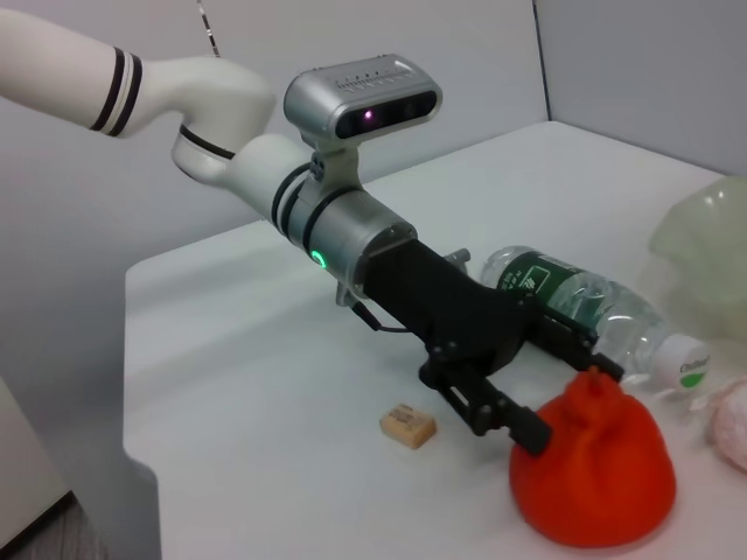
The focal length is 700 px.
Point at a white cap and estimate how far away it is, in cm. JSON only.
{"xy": [683, 356], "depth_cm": 40.8}
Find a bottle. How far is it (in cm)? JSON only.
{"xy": [636, 338], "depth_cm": 43.5}
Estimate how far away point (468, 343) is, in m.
0.378
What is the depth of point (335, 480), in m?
0.451
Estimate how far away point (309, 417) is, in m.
0.517
